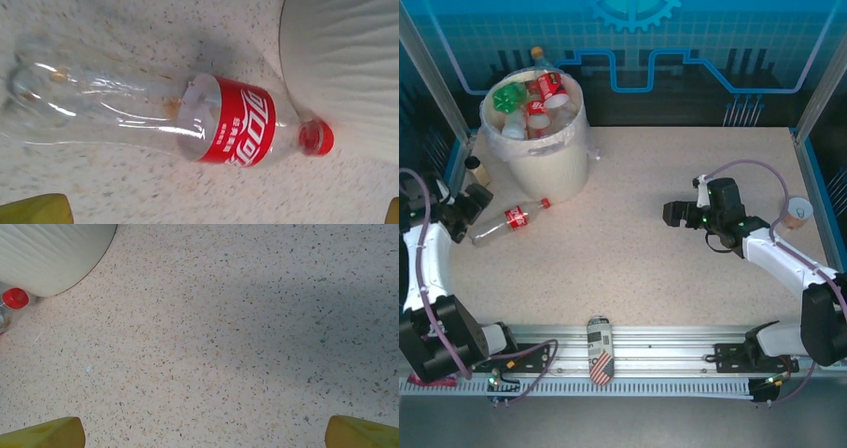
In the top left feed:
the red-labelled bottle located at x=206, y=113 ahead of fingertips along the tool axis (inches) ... 4.6
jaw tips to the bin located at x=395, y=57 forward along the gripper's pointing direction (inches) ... 5.4
